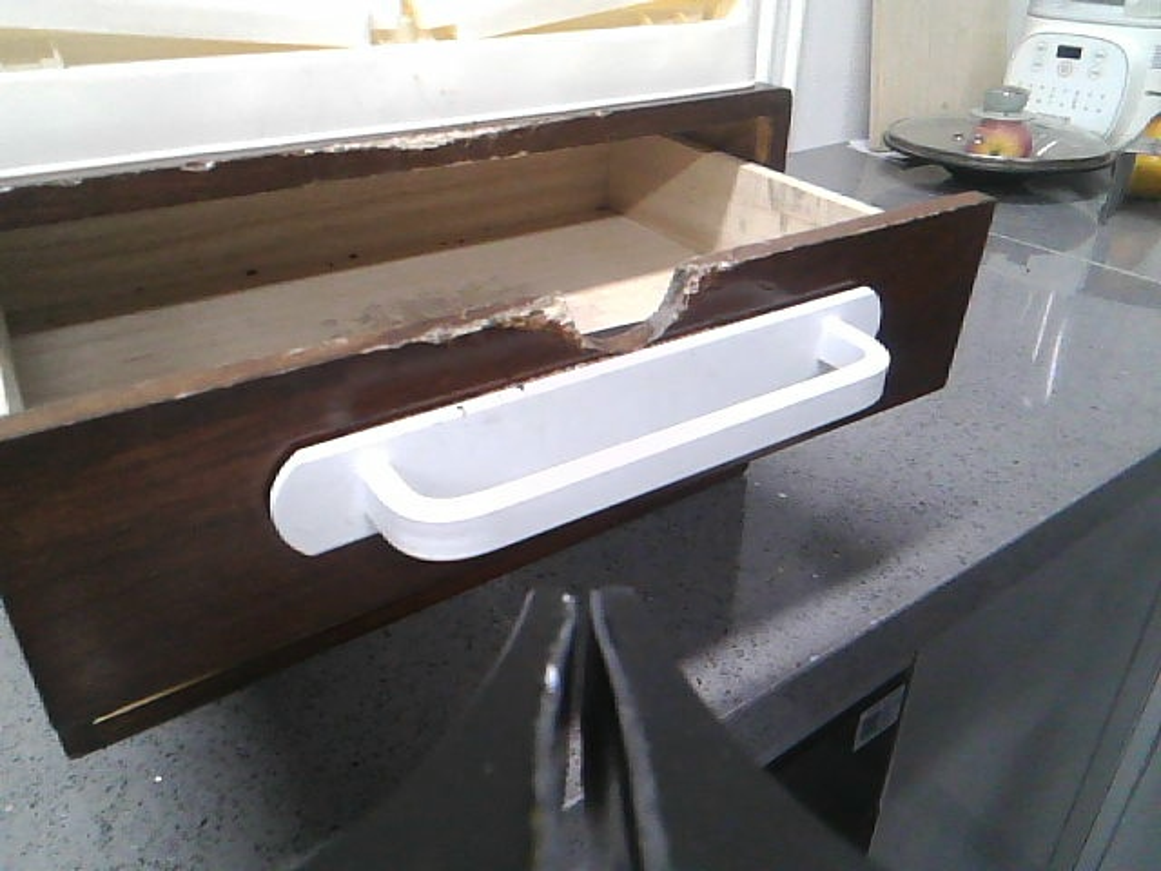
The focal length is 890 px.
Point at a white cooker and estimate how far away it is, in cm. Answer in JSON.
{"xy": [1087, 66], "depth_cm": 120.8}
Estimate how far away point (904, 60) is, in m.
1.23
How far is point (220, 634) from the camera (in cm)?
21.9
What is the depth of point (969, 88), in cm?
132.2
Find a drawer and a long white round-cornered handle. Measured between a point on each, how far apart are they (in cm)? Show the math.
Drawer: at (546, 329), depth: about 23.5 cm
Long white round-cornered handle: at (599, 425), depth: about 25.0 cm
Gap in the image plane: about 2.9 cm
Depth gap = 25.0 - 23.5 = 1.5 cm
Distance = sqrt(gap in the image plane^2 + depth gap^2) = sqrt(2.9^2 + 1.5^2) = 3.3 cm
